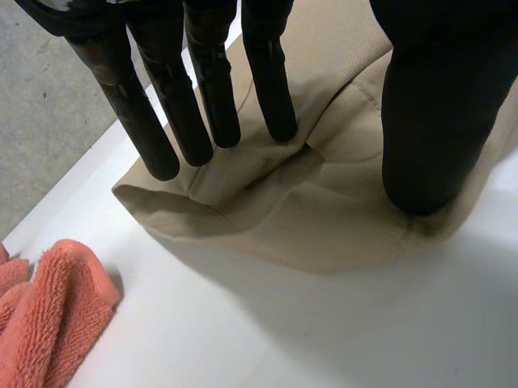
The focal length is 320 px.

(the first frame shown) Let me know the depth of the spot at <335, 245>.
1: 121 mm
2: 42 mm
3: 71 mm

1

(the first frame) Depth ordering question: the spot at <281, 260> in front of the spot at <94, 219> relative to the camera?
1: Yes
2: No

1

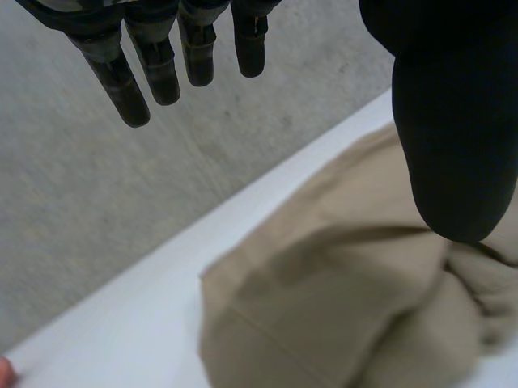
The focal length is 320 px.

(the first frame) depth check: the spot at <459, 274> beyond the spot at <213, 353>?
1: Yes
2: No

2

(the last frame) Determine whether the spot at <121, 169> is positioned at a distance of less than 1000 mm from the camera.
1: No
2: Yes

2

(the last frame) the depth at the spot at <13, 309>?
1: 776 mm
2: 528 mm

2

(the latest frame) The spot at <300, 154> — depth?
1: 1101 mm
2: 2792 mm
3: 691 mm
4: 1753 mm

3

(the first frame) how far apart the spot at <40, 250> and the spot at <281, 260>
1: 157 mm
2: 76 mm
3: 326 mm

3

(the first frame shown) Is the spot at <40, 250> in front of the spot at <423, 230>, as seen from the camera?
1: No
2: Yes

1

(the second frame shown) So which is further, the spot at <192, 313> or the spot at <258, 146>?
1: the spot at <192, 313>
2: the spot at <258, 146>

2

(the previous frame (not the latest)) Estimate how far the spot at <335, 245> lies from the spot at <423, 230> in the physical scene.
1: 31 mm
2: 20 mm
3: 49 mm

1

